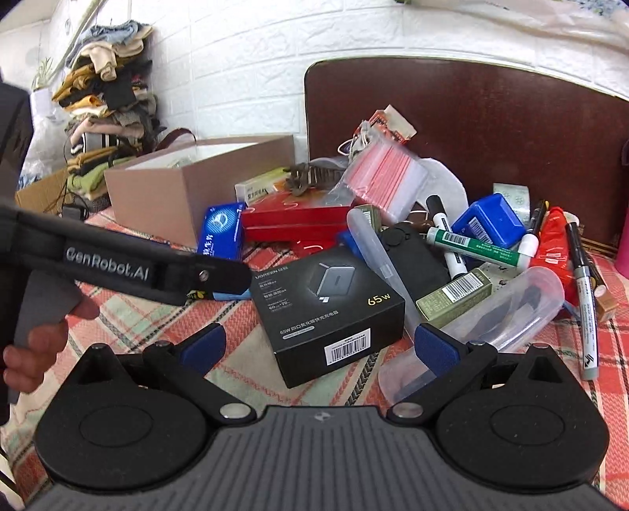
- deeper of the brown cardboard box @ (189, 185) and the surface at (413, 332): The brown cardboard box @ (189, 185).
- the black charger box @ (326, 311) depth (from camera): 207 millimeters.
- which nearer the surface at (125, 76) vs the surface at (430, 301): The surface at (430, 301).
